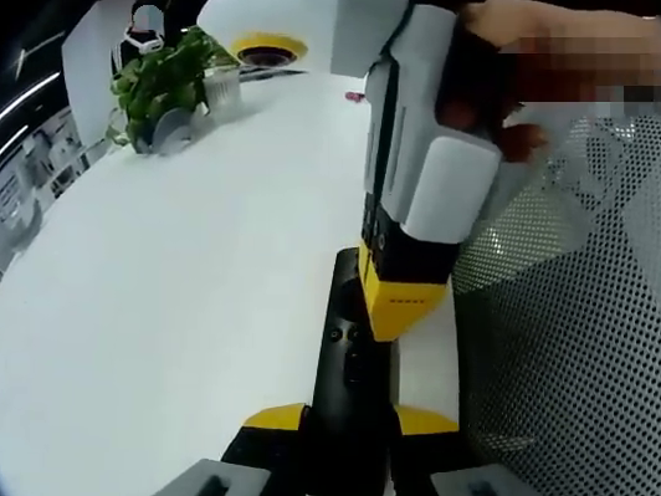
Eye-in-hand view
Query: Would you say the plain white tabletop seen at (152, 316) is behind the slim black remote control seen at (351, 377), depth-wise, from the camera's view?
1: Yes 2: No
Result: 1
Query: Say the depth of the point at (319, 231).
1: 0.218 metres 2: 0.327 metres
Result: 1
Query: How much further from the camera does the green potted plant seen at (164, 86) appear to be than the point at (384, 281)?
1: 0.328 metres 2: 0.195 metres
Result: 1
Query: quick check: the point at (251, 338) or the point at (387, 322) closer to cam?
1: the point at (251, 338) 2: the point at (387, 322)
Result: 2
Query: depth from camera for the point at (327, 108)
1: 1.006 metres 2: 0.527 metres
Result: 2
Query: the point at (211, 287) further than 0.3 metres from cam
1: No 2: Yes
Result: 1
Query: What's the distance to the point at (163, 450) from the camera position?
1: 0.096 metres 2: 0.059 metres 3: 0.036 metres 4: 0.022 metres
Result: 1
